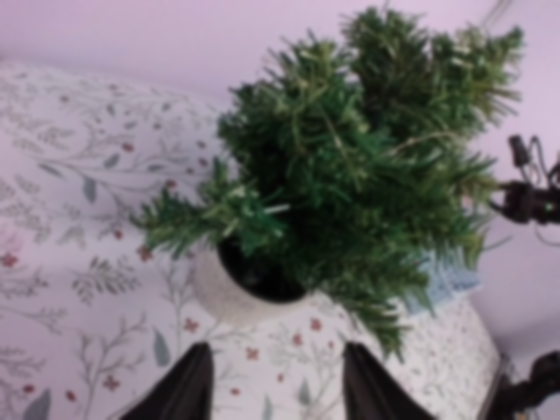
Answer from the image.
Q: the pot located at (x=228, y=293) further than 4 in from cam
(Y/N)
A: Y
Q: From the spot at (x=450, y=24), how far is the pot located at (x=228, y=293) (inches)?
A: 33.1 in
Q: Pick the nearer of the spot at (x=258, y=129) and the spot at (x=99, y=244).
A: the spot at (x=258, y=129)
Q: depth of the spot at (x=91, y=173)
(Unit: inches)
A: 10.9 in
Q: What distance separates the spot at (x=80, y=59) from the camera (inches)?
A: 14.7 in
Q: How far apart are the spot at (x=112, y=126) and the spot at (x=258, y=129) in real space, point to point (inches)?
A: 11.9 in
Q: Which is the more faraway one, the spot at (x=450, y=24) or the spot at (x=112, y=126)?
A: the spot at (x=450, y=24)
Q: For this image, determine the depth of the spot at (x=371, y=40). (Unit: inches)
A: 6.2 in
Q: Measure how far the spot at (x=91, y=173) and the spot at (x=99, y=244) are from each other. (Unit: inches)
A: 3.5 in
